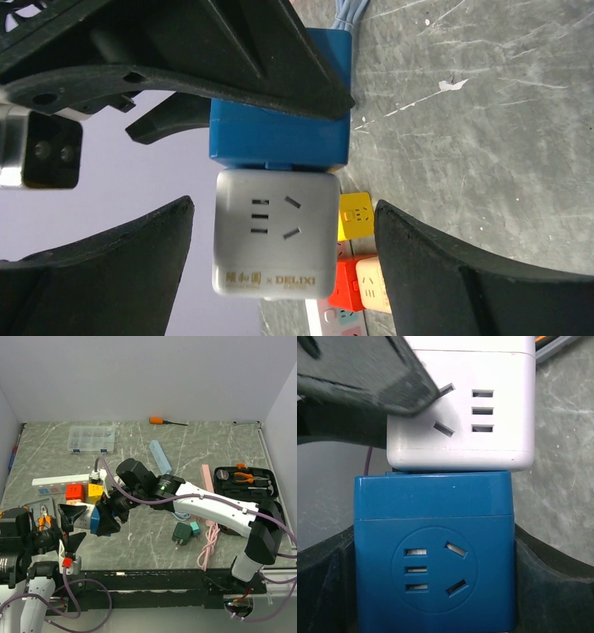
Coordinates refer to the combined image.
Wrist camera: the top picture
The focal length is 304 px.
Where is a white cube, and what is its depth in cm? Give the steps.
Position in the image: (276, 235)
Edges: (272, 299), (278, 171)
Size in pixels = √((278 − 272)² + (299 − 171)²) = 128 px
True size ≈ 5.6 cm
Depth = focal length × true size ÷ size in pixels = 304 × 5.6 ÷ 128 = 13.3 cm
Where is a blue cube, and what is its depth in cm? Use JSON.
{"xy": [280, 129], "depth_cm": 12.5}
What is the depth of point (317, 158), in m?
0.127
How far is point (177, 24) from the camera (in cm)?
11.5
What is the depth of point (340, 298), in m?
0.382
